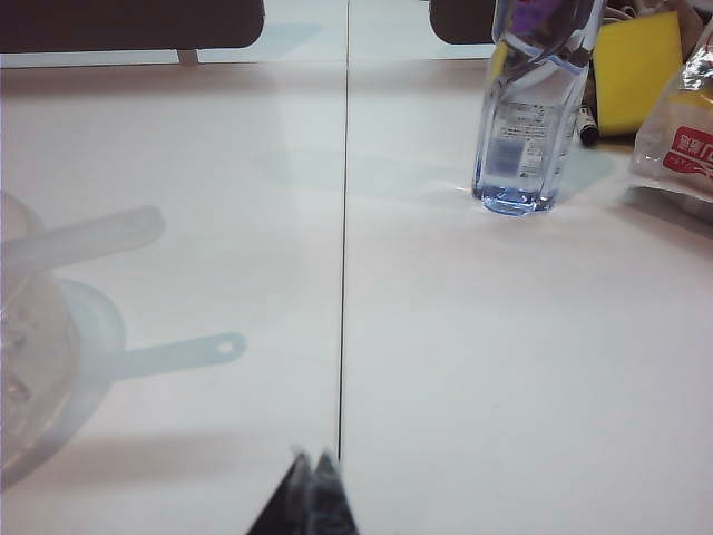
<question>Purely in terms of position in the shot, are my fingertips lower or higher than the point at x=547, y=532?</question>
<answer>Higher</answer>
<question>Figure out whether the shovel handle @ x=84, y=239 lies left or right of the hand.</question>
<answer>Left</answer>
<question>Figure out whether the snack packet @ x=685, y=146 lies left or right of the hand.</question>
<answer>Right</answer>
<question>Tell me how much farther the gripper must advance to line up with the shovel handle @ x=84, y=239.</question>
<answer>241 mm</answer>
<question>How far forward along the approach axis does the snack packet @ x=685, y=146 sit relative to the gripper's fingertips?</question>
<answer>273 mm</answer>
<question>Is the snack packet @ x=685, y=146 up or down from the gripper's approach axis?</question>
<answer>Down</answer>
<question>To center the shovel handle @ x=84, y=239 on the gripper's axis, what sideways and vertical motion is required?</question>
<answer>Left by 187 mm; down by 85 mm</answer>
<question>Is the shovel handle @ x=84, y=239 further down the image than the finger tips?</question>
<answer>No</answer>
